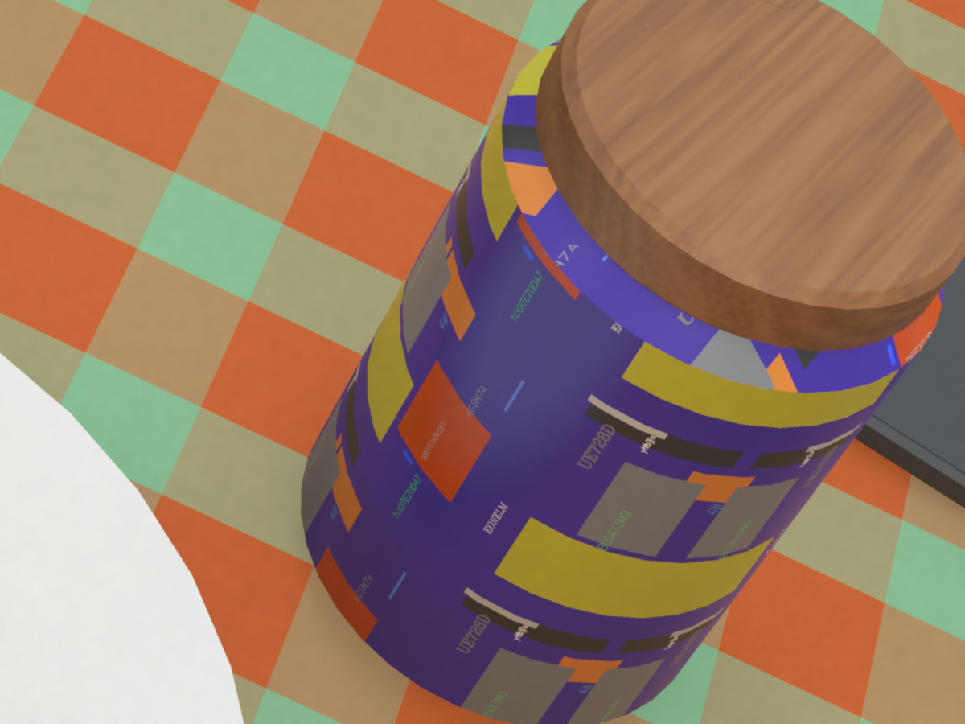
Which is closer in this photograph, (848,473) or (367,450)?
(367,450)

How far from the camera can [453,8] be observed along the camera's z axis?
2.415ft

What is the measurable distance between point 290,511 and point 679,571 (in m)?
0.090

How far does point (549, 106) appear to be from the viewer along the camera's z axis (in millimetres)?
535

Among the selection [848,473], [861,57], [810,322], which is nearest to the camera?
[810,322]

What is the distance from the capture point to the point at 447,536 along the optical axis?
22.59 inches

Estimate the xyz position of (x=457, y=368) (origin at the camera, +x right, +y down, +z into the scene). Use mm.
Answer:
(-4, 1, 557)

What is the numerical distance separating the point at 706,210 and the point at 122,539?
4.98 inches

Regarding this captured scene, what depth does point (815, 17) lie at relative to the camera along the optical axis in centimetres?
56.6

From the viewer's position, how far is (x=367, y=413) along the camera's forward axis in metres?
0.587

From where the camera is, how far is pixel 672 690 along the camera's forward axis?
630 mm

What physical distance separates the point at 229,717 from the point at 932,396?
0.694 feet

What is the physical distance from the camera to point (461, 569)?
1.890 ft

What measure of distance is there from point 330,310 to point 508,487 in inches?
4.41

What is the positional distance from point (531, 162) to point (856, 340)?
0.204 feet

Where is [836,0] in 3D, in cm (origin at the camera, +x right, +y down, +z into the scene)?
(8.8, -9.0, 79.3)

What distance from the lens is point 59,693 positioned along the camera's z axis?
1.834 feet

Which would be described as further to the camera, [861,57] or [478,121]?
[478,121]

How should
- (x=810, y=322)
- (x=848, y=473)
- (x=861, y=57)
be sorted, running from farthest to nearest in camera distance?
1. (x=848, y=473)
2. (x=861, y=57)
3. (x=810, y=322)

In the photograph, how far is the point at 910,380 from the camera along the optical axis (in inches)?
27.62

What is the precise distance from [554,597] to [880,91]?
0.107 m

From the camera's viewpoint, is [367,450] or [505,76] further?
[505,76]

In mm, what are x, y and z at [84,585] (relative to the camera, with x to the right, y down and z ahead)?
(-71, 40, 569)
